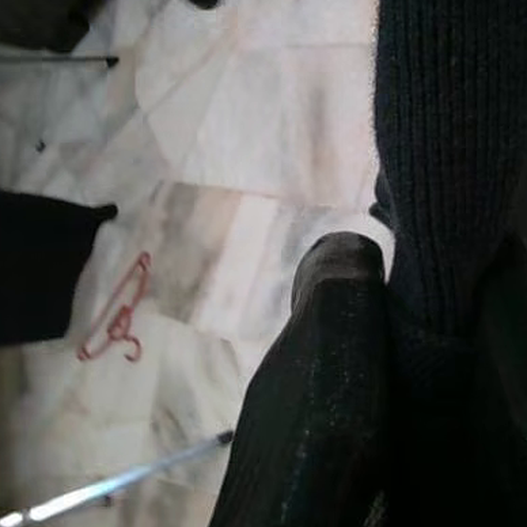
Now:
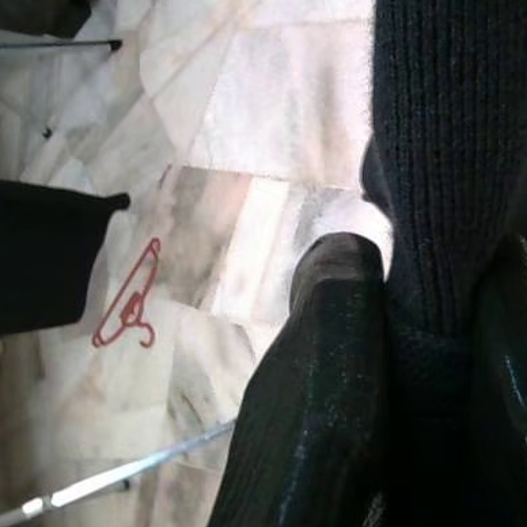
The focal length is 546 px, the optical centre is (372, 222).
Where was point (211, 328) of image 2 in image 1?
[198, 342]
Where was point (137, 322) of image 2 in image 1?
[124, 336]
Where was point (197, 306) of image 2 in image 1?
[185, 320]
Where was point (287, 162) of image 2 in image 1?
[277, 179]
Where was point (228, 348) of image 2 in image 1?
[215, 363]
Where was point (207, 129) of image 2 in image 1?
[199, 146]
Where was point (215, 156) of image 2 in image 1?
[207, 173]
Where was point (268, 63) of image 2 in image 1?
[261, 82]
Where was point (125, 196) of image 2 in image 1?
[114, 206]
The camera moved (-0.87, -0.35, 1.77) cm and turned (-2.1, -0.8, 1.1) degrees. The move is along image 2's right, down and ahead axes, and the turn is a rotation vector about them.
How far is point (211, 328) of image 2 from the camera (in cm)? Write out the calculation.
Same point in image 1: (198, 342)
Lens distortion: small
Without the rotation = (198, 342) rotated by (2.1, 0.8, -1.1) degrees = (210, 324)
Shift in y = 324 - 328 = -4 px, too small to triangulate
Depth: about 112.2 cm
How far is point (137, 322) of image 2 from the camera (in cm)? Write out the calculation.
Same point in image 1: (124, 336)
Lens distortion: small
Without the rotation = (124, 336) rotated by (2.1, 0.8, -1.1) degrees = (137, 319)
Shift in y = 319 - 322 = -3 px, too small to triangulate
Depth: about 126.2 cm
